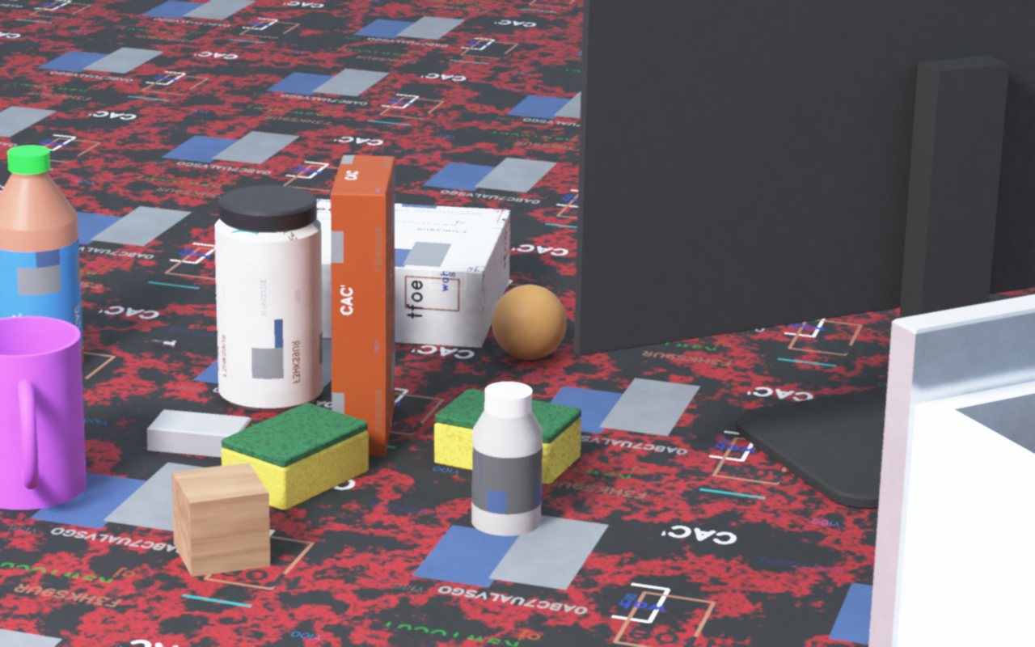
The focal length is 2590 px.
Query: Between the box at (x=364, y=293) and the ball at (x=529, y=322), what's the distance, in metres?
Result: 0.22m
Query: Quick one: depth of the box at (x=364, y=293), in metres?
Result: 1.74m
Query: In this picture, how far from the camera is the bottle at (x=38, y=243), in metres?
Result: 1.88m
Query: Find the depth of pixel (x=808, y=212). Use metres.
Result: 1.71m
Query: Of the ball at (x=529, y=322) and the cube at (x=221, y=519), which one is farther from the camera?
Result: the ball
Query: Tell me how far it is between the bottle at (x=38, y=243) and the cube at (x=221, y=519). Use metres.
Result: 0.37m
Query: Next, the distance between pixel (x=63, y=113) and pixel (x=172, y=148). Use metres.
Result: 0.17m
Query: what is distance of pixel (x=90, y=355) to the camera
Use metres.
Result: 1.96m
